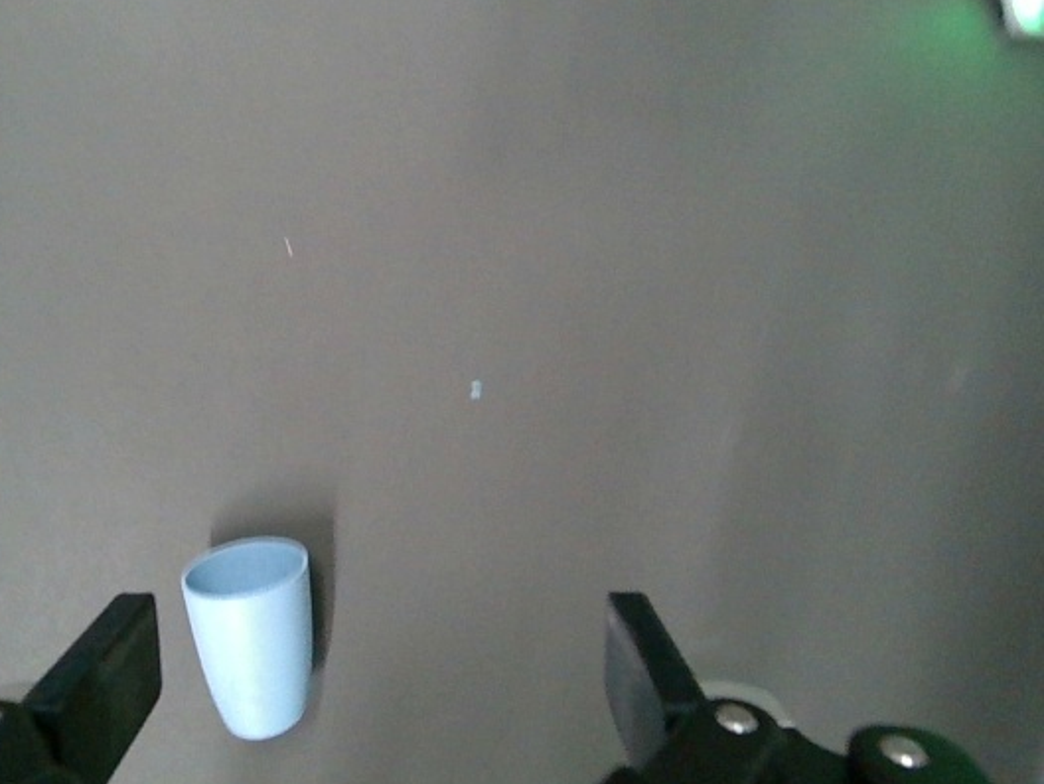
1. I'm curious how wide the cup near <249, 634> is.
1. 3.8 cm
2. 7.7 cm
2
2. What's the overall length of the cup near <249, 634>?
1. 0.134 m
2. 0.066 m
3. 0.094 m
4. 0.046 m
1
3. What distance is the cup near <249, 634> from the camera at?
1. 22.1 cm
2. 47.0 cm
2
